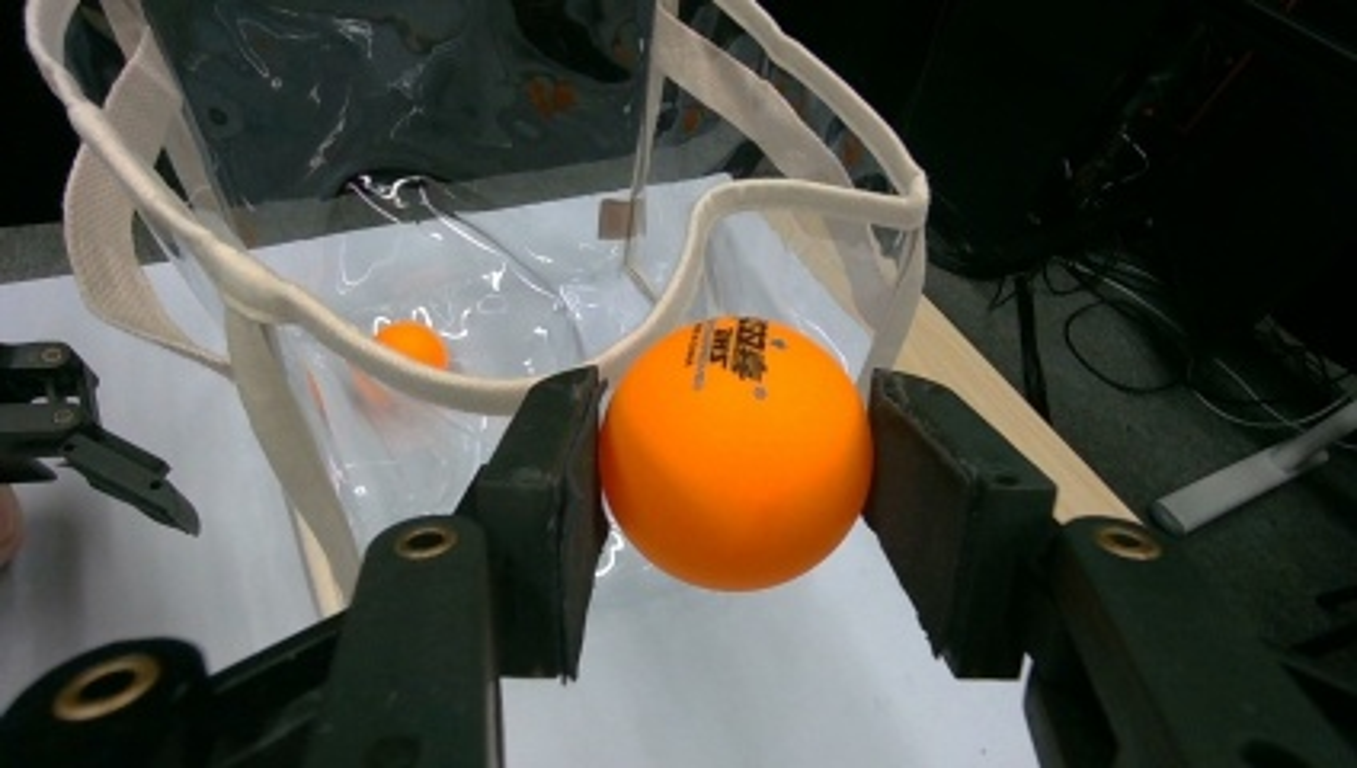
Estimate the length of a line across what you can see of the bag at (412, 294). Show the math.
Physical size ~ 24.1 cm
Endpoints: (84, 294), (920, 294)
Size in the image = 920 - 84 = 836 px
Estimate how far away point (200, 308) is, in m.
0.381
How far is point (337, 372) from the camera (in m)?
0.371
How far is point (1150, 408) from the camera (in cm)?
141.7
